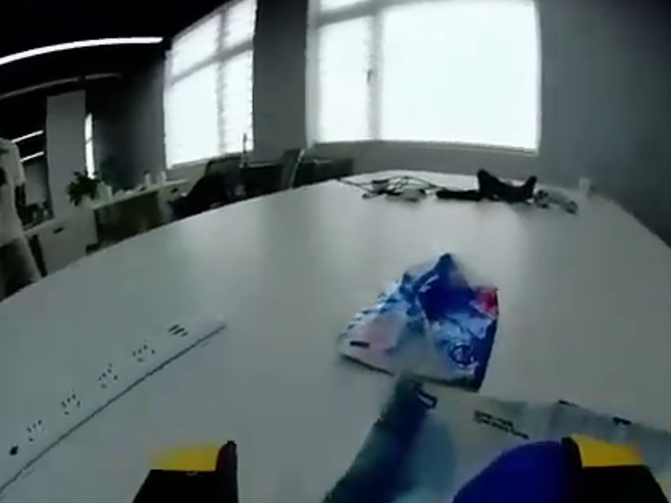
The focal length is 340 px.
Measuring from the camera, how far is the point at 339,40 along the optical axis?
232.0 centimetres

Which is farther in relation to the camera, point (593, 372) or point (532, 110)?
point (532, 110)

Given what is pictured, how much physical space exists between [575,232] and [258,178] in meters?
2.31

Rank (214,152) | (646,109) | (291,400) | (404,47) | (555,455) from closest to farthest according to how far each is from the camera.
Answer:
(555,455), (291,400), (646,109), (404,47), (214,152)

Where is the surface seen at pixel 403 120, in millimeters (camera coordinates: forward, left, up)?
(2252, -448, 942)

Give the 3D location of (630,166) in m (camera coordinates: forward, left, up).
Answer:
(1.402, -1.693, 0.597)

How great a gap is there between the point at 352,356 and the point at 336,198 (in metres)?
0.72

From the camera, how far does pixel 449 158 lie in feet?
6.88

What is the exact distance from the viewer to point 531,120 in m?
1.76

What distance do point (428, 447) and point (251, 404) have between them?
11.2 cm

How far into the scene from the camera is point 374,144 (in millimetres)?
2366

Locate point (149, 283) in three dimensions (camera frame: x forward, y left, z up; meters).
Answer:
(0.414, 0.257, -0.034)

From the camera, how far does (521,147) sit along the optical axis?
184.9 cm

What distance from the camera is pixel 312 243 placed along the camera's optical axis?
20.22 inches

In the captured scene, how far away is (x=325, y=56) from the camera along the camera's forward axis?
7.956 feet

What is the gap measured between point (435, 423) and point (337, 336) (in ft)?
0.41

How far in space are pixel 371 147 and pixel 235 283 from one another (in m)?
2.18

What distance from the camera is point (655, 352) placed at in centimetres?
18.1

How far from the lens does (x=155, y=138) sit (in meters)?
3.86

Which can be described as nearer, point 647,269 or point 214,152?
point 647,269

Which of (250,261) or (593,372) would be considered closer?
(593,372)

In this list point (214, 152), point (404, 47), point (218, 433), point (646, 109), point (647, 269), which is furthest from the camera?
point (214, 152)

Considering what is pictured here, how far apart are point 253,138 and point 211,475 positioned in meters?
3.18
